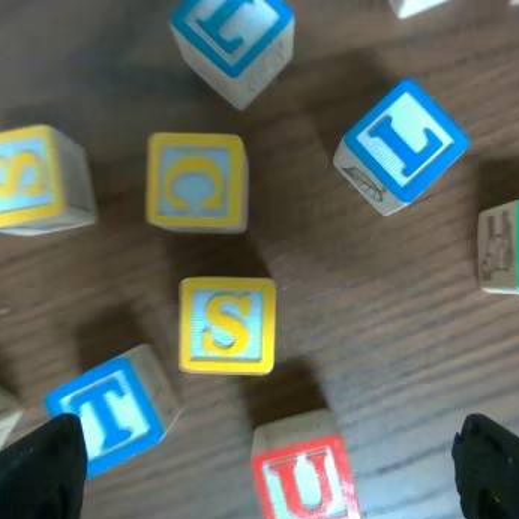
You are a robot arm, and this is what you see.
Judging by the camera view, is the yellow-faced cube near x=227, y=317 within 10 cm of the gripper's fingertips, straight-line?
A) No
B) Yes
B)
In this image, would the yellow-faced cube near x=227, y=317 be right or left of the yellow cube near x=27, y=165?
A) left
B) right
B)
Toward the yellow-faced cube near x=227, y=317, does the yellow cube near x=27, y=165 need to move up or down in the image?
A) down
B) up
A)
